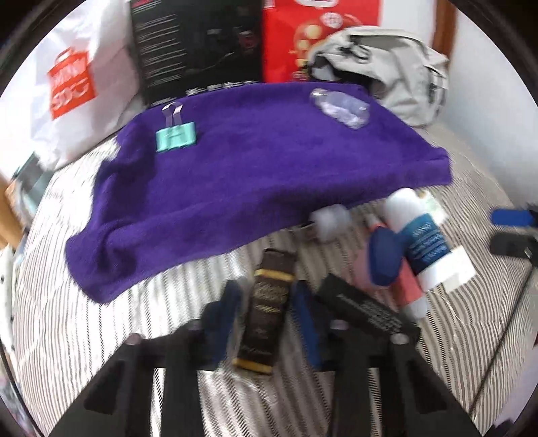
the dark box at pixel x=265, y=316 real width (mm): 22
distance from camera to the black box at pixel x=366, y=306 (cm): 11
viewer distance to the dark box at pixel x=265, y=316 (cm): 11
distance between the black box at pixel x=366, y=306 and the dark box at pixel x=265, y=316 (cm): 6
